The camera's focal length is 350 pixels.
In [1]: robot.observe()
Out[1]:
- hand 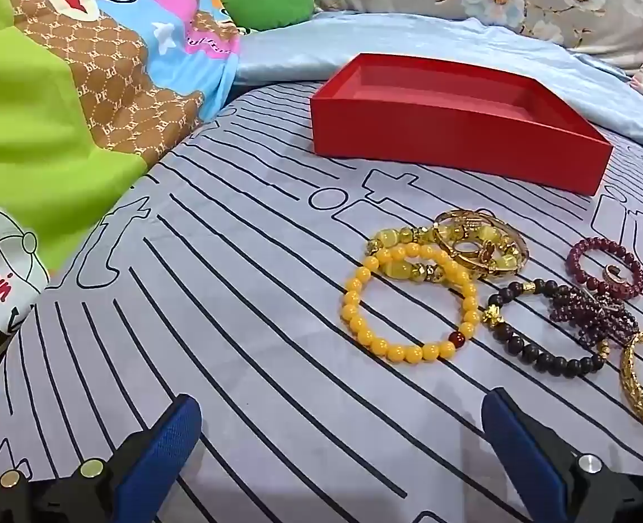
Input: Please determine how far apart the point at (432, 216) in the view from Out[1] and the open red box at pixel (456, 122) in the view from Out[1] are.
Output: Roughly 7.5 centimeters.
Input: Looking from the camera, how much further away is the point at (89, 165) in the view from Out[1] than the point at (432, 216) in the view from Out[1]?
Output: Roughly 6.3 centimeters.
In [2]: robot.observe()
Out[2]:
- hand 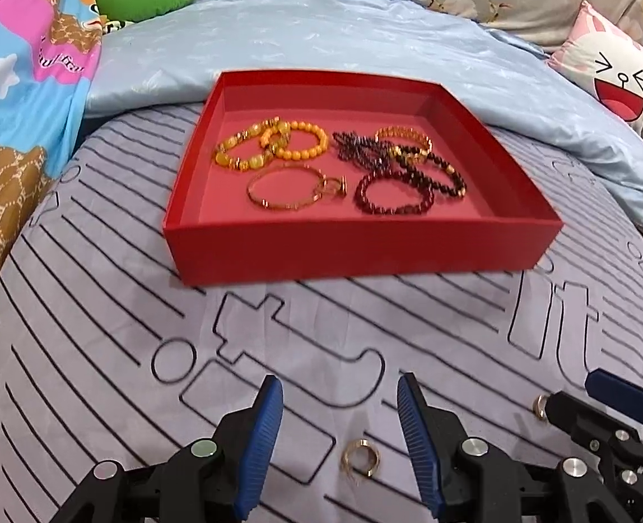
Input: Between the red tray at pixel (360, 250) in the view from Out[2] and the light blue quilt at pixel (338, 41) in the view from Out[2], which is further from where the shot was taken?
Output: The light blue quilt.
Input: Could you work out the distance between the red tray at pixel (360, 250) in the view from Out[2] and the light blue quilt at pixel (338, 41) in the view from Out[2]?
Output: Roughly 43.8 centimeters.
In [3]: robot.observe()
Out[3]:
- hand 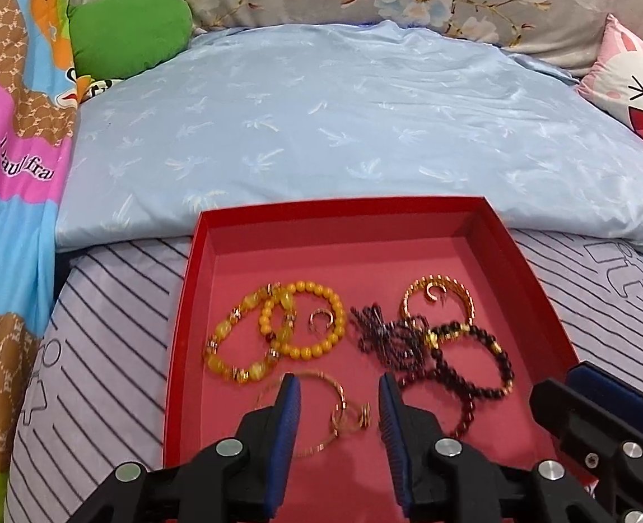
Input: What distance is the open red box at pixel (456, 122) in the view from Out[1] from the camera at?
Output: Roughly 21.6 centimeters.
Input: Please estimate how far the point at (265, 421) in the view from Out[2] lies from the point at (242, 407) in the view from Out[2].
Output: Roughly 6.4 centimeters.
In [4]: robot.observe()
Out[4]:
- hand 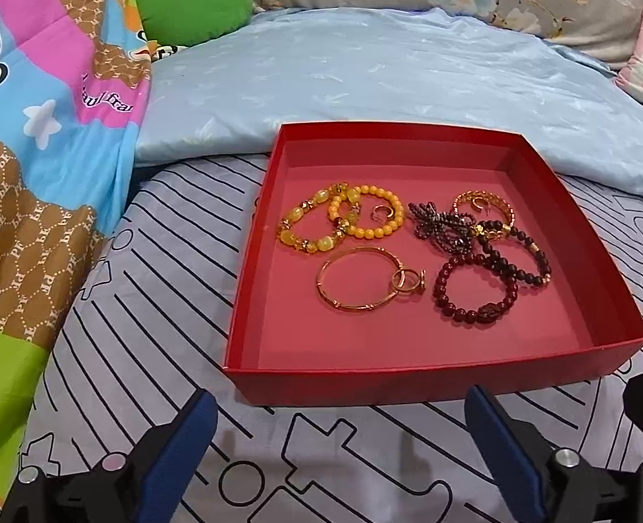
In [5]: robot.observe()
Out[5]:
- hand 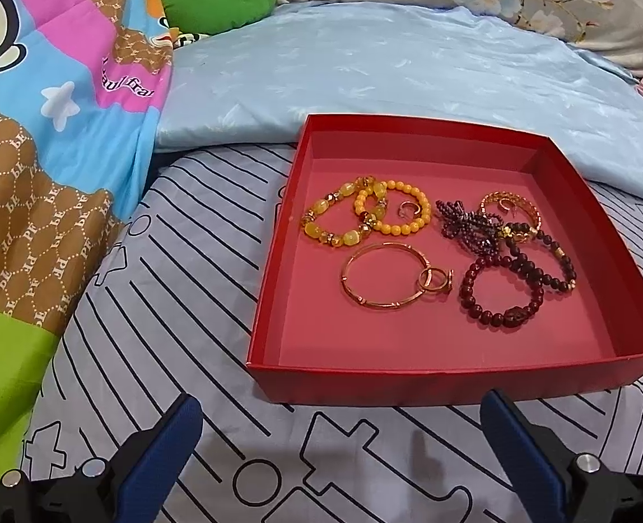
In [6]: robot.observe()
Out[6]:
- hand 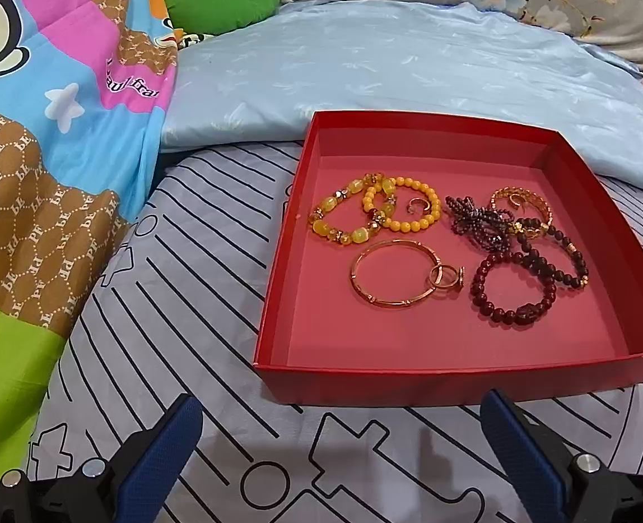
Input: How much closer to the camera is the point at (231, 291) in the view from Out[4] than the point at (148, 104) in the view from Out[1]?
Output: 12.1 centimeters.
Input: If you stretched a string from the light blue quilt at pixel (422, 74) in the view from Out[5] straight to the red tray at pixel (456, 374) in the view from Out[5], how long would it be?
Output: Roughly 41.2 centimeters.
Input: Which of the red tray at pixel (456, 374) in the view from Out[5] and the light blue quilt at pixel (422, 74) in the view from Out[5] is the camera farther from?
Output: The light blue quilt.
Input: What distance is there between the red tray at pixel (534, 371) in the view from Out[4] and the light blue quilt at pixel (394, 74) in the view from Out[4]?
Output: Roughly 43.0 centimeters.
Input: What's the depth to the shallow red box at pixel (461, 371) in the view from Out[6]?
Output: Roughly 12.4 centimeters.
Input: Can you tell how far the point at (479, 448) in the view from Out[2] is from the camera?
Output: Roughly 6.8 centimeters.
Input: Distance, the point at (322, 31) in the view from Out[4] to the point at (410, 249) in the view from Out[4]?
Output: Roughly 66.0 centimeters.
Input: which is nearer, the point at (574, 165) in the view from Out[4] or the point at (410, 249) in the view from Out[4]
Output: The point at (410, 249) in the view from Out[4].
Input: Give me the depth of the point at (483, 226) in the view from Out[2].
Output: Roughly 17.9 centimeters.
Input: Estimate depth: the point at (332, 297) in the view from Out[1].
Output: Roughly 16.4 centimeters.
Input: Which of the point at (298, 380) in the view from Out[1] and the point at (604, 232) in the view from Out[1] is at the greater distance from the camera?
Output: The point at (604, 232) in the view from Out[1].
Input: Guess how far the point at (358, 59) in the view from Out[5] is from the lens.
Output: Roughly 44.4 centimeters.
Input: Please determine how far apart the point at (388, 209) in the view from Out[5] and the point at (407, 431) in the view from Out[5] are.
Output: Roughly 17.2 centimeters.
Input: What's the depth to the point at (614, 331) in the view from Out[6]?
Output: Roughly 17.1 centimeters.
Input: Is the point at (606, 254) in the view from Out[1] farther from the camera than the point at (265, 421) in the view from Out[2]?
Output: Yep.
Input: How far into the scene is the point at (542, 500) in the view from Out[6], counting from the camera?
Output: Roughly 5.4 centimeters.
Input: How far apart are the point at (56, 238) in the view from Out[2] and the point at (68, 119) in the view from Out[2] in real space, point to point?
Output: Roughly 18.7 centimeters.
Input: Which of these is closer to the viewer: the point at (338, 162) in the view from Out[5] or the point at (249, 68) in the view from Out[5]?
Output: The point at (338, 162) in the view from Out[5].
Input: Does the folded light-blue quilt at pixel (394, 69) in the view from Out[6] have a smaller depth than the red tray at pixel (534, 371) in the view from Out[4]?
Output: Nope.
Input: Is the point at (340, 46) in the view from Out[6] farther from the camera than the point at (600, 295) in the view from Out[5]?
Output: Yep.
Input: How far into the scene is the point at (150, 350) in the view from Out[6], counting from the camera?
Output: Roughly 19.8 centimeters.
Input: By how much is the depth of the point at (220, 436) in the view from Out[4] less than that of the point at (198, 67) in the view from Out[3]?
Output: 42.4 centimeters.
